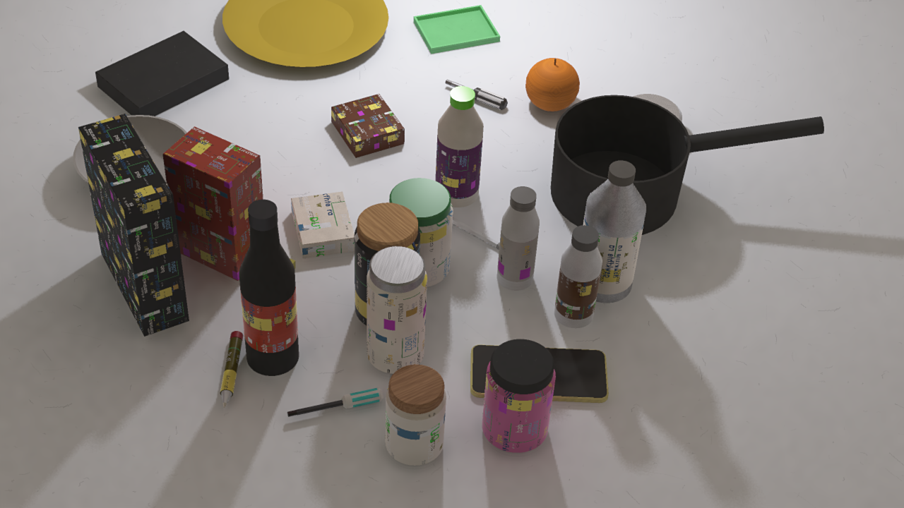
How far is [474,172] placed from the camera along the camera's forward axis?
1.810 m

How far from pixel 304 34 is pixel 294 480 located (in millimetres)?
786

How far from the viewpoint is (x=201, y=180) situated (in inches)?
64.76

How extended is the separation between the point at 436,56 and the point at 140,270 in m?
0.646

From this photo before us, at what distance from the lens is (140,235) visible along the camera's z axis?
1557 mm

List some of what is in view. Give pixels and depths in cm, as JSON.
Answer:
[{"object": "pot", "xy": [643, 145], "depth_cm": 190.6}, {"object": "plate", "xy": [305, 29], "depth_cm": 209.1}]

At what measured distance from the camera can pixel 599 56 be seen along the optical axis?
208.2 cm

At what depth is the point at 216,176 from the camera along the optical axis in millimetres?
1629

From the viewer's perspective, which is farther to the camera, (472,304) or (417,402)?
(472,304)

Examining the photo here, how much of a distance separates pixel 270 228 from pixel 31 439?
35.4cm

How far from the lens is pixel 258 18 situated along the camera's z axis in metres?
2.104

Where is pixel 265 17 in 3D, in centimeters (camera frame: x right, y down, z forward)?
(-27.2, -34.5, 210.7)

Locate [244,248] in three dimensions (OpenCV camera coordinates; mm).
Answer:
(-247, -7, 1714)

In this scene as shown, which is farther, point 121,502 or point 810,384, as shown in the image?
point 810,384

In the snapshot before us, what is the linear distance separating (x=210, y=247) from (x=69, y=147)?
0.304 metres

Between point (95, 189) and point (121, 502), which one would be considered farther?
point (95, 189)

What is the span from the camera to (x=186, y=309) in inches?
65.68

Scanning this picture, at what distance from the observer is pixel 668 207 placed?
5.951 ft
